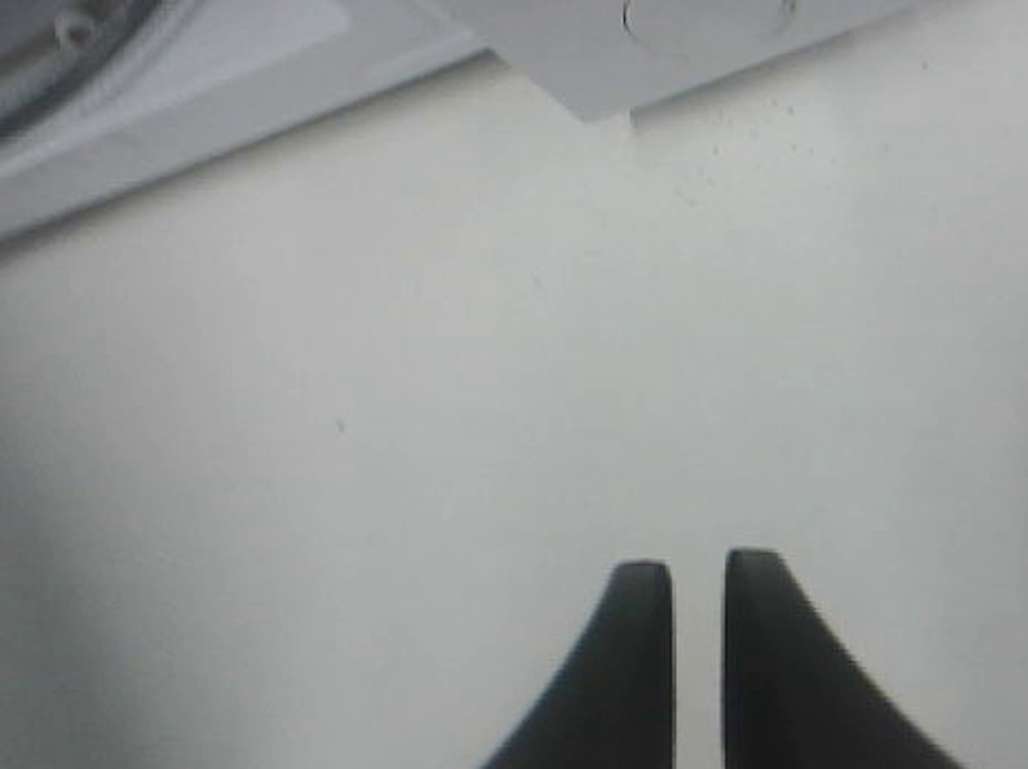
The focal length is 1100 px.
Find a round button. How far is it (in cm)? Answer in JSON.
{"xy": [712, 7], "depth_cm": 23.1}
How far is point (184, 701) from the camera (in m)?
0.301
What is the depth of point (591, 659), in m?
0.094
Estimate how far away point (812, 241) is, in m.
0.268
